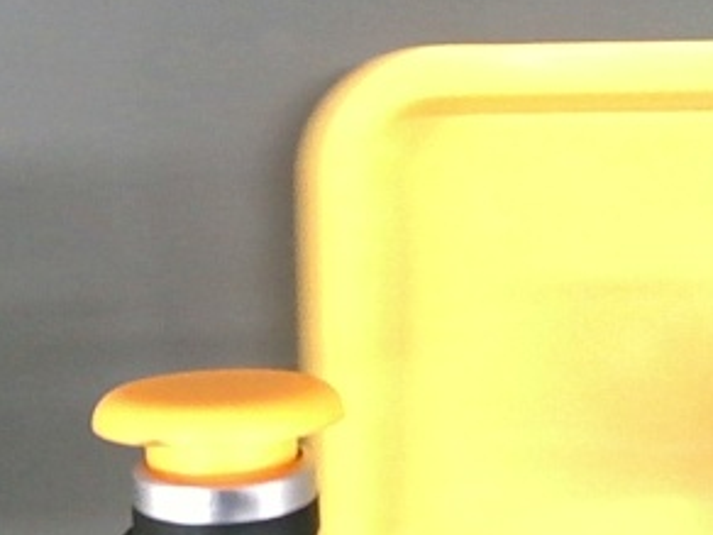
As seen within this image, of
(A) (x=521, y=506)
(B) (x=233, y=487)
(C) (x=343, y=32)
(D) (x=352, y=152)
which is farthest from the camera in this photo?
(A) (x=521, y=506)

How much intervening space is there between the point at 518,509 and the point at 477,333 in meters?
0.074

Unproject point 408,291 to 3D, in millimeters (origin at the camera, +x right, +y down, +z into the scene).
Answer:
(17, 9, 325)

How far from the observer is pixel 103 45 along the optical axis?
0.299 metres

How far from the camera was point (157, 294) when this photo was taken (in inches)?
12.78

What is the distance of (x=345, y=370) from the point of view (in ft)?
0.997

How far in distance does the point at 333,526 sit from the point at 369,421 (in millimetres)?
39

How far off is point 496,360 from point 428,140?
82 mm

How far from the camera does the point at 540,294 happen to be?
329 mm

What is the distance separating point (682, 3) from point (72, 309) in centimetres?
22.2

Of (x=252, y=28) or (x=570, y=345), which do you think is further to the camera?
(x=570, y=345)

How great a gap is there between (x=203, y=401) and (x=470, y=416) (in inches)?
8.45

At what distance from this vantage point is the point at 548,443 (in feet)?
1.138

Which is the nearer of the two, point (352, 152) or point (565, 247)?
point (352, 152)

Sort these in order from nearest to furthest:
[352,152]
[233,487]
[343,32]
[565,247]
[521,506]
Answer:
[233,487] < [352,152] < [343,32] < [565,247] < [521,506]

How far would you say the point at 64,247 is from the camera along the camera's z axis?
0.318 meters

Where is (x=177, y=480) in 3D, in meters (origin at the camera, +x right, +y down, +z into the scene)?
(-0.026, 0.031, 0.135)

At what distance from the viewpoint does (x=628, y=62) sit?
0.282 meters

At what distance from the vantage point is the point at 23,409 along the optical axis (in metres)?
0.335

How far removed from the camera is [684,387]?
34.3 cm

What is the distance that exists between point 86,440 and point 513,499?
0.160 m

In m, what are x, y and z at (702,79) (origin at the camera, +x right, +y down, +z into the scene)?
(0.099, -0.054, 0.285)

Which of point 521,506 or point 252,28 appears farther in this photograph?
point 521,506
